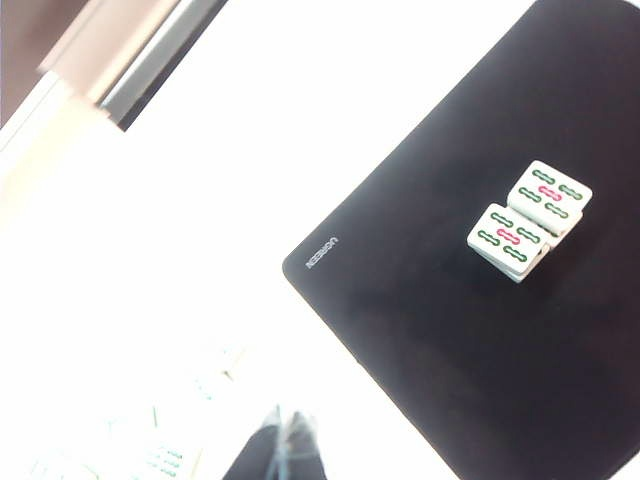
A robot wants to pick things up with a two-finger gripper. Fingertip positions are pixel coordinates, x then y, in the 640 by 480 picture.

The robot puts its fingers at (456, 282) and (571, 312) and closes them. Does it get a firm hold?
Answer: No

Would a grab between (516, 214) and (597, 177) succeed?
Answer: No

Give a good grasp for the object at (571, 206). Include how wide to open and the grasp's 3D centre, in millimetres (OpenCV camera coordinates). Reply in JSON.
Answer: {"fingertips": [[486, 199], [568, 256]], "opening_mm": 72, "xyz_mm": [150, -11, 347]}

